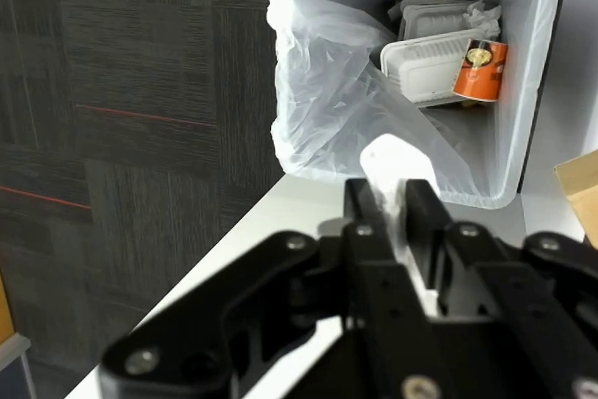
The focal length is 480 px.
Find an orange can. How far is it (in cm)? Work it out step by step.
Position in the image: (479, 71)
Opposite edges: (474, 101), (485, 41)
Size in the image = sqrt((485 - 474)^2 + (101 - 41)^2) = 61 px
Real size ≈ 11.7 cm
Depth = focal length * real size / size in the image = 480 * 11.7 / 61 = 92.1 cm
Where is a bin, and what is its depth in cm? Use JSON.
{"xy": [548, 24], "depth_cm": 61.7}
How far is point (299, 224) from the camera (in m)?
1.115
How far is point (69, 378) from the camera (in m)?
2.771
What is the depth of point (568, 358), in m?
0.075
